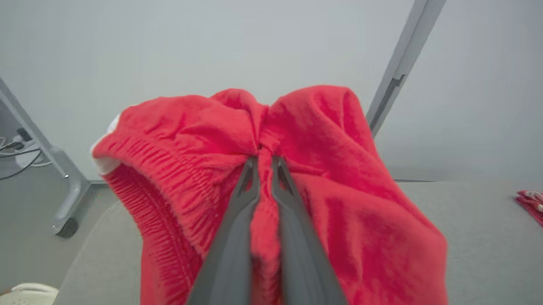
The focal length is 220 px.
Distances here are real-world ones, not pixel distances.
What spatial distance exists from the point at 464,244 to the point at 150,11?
756 millimetres

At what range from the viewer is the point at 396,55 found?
52.5cm

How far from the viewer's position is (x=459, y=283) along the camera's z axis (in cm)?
32.5

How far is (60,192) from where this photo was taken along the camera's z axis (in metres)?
0.86

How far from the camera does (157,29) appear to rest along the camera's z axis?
463 mm

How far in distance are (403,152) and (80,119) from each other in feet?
3.43

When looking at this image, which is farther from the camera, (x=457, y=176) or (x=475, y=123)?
(x=457, y=176)

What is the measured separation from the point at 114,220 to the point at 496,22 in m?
0.94

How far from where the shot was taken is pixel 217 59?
1.684 feet

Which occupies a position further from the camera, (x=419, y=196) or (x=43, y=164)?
(x=43, y=164)

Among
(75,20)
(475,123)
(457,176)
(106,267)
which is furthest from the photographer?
(457,176)

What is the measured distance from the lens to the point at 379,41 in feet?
1.63

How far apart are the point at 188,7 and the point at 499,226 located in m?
0.77

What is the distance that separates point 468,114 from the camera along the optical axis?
2.143ft

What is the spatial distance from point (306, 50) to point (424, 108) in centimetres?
41.0

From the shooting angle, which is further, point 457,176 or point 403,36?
point 457,176

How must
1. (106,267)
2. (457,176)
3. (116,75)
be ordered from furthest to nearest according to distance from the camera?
(457,176) → (116,75) → (106,267)

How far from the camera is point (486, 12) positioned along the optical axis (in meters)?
0.46

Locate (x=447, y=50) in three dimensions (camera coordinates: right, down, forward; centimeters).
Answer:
(43.5, -25.2, 51.7)

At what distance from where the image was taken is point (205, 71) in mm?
534

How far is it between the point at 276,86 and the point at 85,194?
83.9cm

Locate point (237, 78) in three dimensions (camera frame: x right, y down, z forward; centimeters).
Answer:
(-8.6, -19.0, 54.8)

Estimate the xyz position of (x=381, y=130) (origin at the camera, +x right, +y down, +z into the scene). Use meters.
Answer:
(0.352, -0.071, 0.691)
